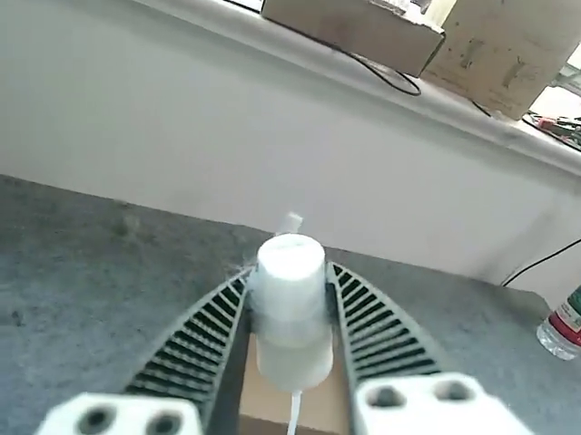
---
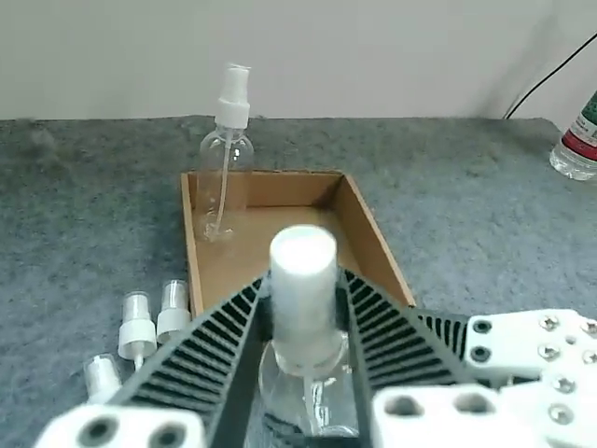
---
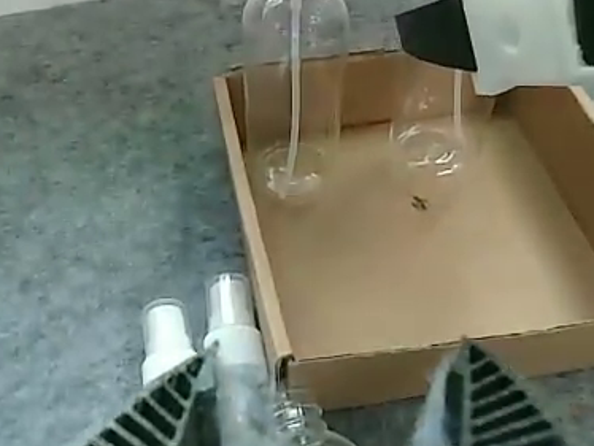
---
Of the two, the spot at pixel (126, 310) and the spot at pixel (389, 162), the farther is the spot at pixel (389, 162).
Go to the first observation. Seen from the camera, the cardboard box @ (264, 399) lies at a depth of 36.7 centimetres.
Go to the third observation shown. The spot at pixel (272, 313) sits 23.6 centimetres from the camera.
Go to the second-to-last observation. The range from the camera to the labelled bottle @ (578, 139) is 63.0 centimetres.
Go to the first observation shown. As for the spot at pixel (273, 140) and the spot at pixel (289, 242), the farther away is the spot at pixel (273, 140).
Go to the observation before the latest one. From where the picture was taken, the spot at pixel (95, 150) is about 48.9 centimetres away.
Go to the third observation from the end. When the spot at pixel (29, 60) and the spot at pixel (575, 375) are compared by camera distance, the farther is the spot at pixel (575, 375).
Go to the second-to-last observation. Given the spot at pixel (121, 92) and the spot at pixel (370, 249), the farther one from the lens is the spot at pixel (121, 92).
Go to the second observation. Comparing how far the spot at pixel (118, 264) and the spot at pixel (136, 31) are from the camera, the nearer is the spot at pixel (118, 264).
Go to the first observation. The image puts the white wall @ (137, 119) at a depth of 46.5 centimetres.
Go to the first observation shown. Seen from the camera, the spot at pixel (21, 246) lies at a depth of 40.4 centimetres.
